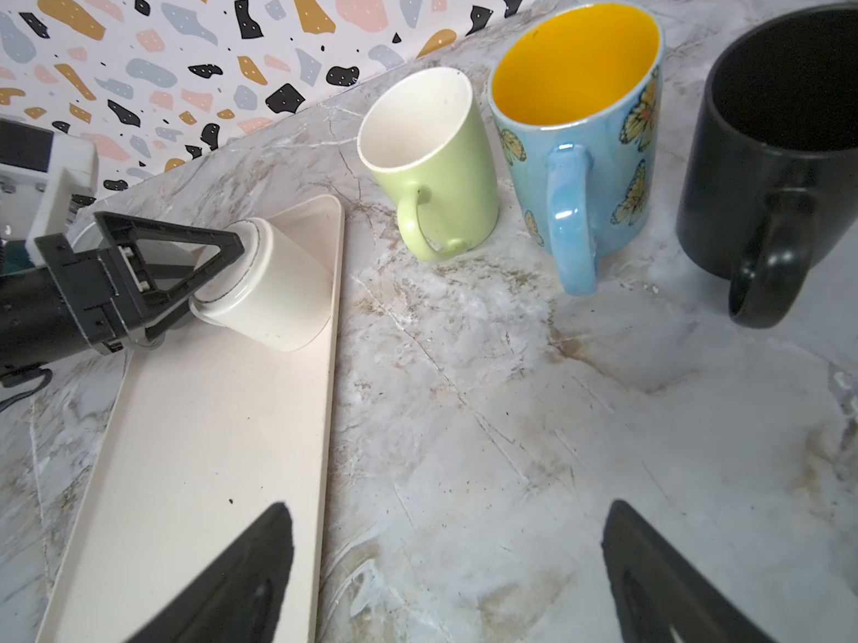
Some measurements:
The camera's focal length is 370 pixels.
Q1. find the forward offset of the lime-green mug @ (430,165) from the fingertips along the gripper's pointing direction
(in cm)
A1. 16.7 cm

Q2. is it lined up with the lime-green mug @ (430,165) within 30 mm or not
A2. No

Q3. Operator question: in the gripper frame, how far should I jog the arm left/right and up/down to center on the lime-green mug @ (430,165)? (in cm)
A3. Left 1.3 cm / up 6.2 cm

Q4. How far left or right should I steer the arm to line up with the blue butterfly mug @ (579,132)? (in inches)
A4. Right 2.3 in

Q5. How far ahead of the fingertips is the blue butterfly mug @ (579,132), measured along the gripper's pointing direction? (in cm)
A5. 12.1 cm

